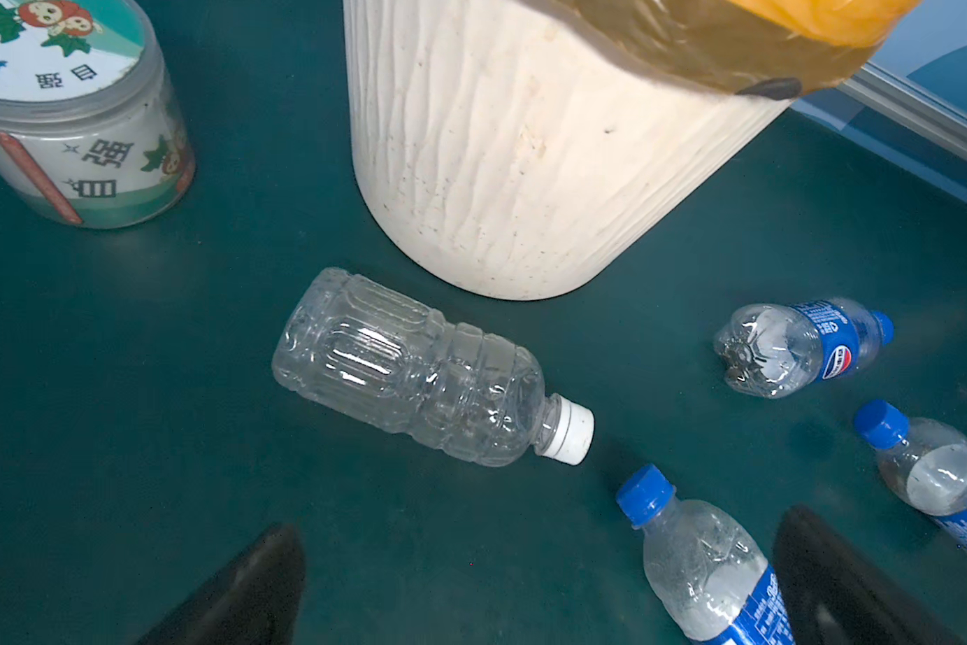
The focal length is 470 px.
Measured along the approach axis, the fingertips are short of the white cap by 11 centimetres.
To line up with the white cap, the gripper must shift right.
